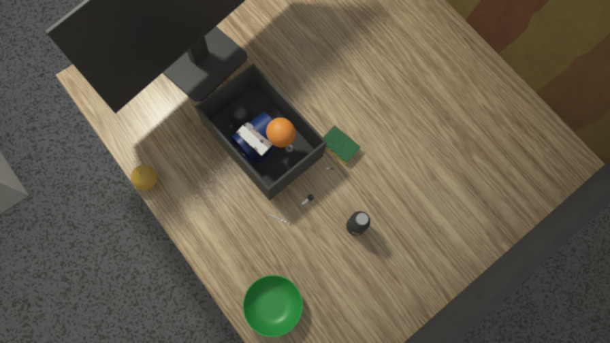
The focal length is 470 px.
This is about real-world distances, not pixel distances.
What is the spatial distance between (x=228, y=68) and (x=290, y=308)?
2.333 feet

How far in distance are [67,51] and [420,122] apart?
93.5cm

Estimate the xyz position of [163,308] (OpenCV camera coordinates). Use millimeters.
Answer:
(-605, 584, 1983)

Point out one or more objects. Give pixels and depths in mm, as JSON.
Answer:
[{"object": "monitor", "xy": [149, 45], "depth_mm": 1118}, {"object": "box", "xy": [254, 138], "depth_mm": 1185}, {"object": "bowl", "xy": [272, 305], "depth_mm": 1205}, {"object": "bottle", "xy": [358, 223], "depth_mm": 1173}]

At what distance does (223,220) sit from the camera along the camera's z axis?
1.27 metres

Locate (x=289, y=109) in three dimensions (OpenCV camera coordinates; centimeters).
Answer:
(-4.4, -17.0, 127.0)

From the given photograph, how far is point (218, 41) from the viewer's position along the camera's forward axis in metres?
1.41

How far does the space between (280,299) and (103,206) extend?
4.049 feet

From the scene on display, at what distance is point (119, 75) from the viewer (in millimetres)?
1106

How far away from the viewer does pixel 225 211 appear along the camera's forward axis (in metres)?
1.27

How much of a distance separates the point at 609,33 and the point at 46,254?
2.17 metres

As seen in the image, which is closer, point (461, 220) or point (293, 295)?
point (293, 295)

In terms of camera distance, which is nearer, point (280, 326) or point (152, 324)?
point (280, 326)

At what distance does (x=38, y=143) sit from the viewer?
85.11 inches

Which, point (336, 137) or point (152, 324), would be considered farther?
point (152, 324)

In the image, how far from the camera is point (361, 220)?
1.17 meters

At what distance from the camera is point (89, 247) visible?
2.04 metres

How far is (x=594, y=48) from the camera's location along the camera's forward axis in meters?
1.17
